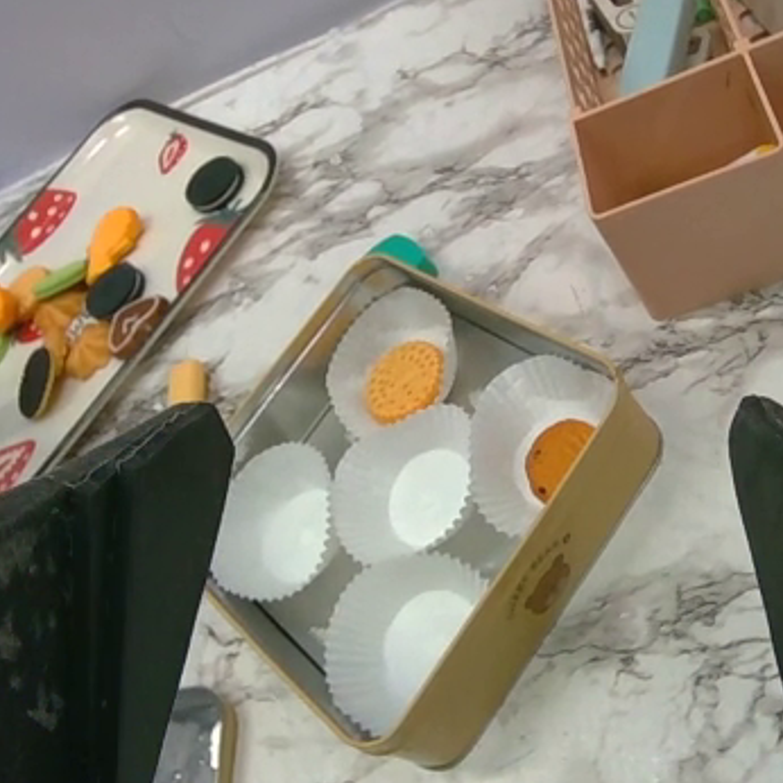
In distance from the camera, the black cookie at (x=213, y=186) compared with the white paper cup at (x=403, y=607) is farther.
direction to move the black cookie at (x=213, y=186) to reach the orange cookie at (x=403, y=381), left or right: right
Carrying the white paper cup to the black cookie at (x=213, y=186) means a horizontal move to the left in the frame.
Toward the orange cookie at (x=403, y=381), the black cookie at (x=213, y=186) must move in the image in this vertical direction: down.
The answer for where the white paper cup is vertically in the image relative to the black cookie at (x=213, y=186) is down.
